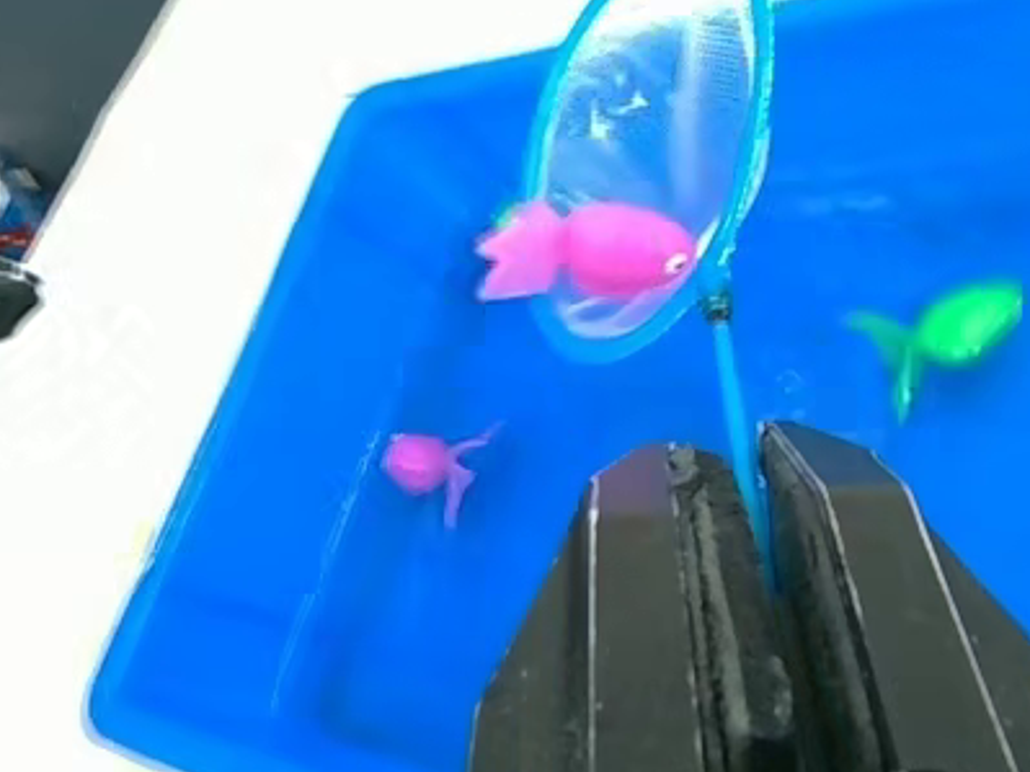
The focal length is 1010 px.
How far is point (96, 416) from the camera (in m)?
0.481
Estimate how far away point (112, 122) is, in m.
0.640
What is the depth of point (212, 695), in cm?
26.8
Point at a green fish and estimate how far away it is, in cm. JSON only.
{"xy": [964, 324], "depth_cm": 21.3}
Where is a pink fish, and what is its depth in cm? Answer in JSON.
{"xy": [618, 249], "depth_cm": 17.7}
